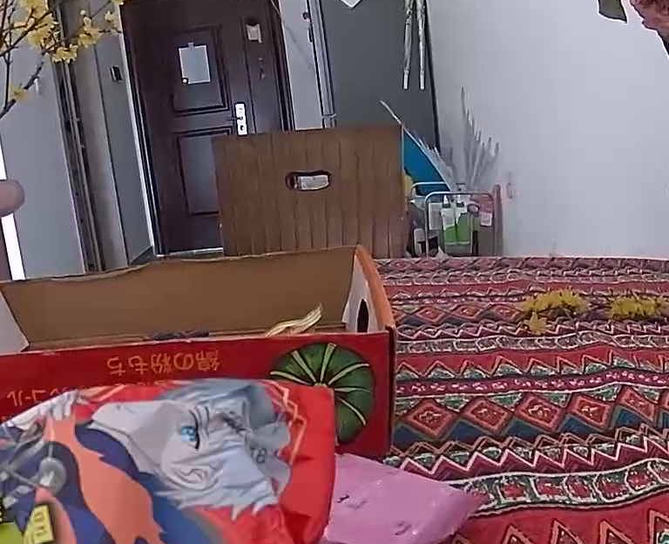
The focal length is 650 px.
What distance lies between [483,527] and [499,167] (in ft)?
6.524

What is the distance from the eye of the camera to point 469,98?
8.025 ft

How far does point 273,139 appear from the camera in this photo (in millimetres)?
1349

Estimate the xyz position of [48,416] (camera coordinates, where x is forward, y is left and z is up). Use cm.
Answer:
(12.2, 5.9, -2.9)

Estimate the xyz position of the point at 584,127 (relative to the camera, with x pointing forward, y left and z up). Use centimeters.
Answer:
(139.7, -57.9, 35.5)

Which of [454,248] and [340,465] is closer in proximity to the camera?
[340,465]

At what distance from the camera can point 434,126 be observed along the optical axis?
124.97 inches

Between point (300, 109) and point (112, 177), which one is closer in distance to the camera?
point (112, 177)

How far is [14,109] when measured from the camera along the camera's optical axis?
2850 millimetres

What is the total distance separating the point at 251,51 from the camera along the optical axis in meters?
4.771

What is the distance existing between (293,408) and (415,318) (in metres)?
0.432

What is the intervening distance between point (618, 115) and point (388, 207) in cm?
52.9

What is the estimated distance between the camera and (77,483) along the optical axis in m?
0.108

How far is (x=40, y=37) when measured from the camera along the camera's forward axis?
0.745 metres

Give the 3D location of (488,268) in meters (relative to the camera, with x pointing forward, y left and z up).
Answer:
(0.766, -0.184, 0.011)

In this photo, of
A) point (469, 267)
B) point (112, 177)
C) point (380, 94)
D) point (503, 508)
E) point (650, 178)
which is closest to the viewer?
point (503, 508)

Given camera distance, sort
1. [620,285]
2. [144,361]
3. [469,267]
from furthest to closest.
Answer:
[469,267]
[620,285]
[144,361]

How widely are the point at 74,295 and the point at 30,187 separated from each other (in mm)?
2767

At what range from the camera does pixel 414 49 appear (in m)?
3.085

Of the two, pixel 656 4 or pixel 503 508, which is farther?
pixel 656 4

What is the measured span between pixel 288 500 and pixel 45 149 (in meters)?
3.471

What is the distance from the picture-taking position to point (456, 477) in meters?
0.309

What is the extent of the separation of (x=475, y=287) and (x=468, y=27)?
1.909m
